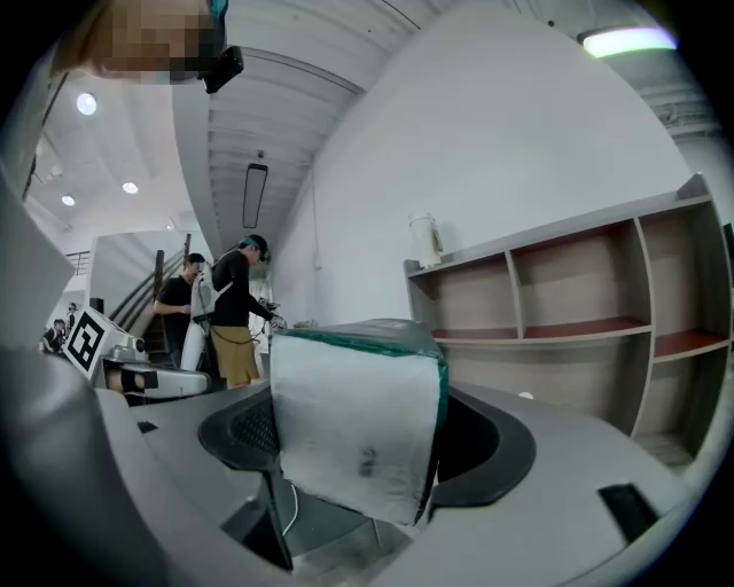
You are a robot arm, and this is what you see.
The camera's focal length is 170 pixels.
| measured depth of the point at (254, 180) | 51.0 in |
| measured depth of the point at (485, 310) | 19.0 in |
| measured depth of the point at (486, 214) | 17.8 in |
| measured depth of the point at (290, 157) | 58.3 in |
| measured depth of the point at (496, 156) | 15.3 in |
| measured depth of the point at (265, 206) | 84.6 in |
